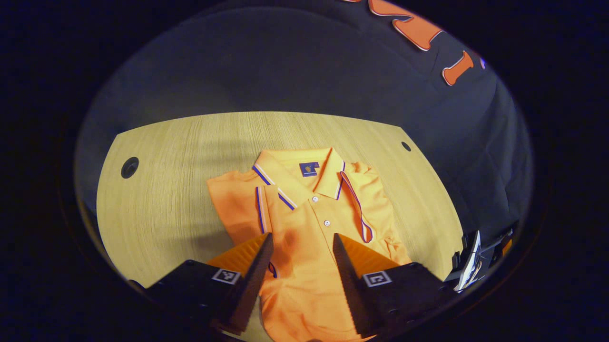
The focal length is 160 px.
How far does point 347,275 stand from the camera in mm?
83

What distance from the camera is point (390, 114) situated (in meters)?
0.46

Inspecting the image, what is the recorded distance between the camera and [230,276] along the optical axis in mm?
62

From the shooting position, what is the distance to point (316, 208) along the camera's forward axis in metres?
0.24

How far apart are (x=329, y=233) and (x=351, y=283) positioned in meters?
0.16

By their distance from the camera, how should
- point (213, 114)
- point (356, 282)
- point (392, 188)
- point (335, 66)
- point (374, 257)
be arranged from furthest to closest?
point (392, 188), point (213, 114), point (335, 66), point (374, 257), point (356, 282)

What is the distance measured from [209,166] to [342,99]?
0.37m

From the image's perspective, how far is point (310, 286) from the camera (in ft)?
0.54

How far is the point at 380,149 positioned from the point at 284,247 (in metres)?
0.40

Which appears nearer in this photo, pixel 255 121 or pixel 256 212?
pixel 256 212

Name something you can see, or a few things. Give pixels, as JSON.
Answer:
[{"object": "pale wooden table", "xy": [166, 189]}]

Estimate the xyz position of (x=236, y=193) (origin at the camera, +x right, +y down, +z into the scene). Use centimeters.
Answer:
(-9.9, 3.0, 20.6)

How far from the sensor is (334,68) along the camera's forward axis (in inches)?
9.84

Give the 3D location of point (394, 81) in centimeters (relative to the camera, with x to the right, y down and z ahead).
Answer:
(25.5, -30.0, 29.1)

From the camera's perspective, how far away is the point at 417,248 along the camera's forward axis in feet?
0.85

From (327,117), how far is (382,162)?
0.22m

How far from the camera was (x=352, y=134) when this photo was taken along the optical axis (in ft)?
1.34

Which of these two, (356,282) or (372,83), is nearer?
(356,282)
